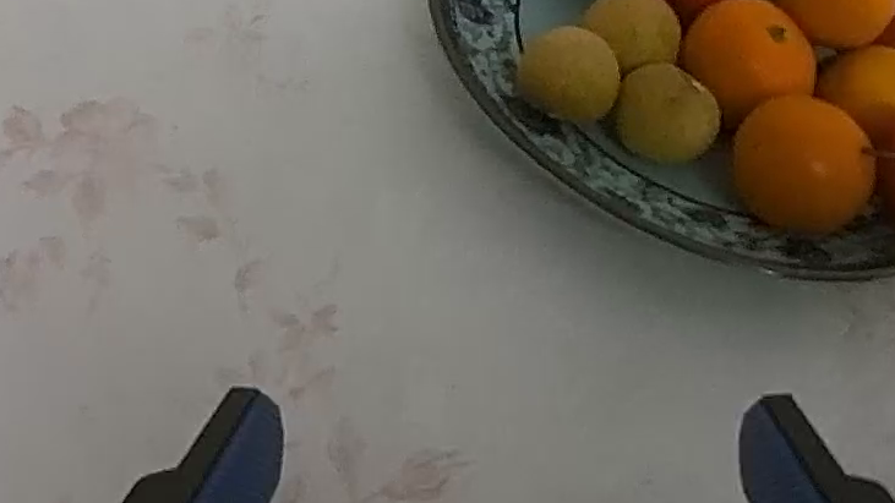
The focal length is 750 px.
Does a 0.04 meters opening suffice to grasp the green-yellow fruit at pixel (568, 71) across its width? yes
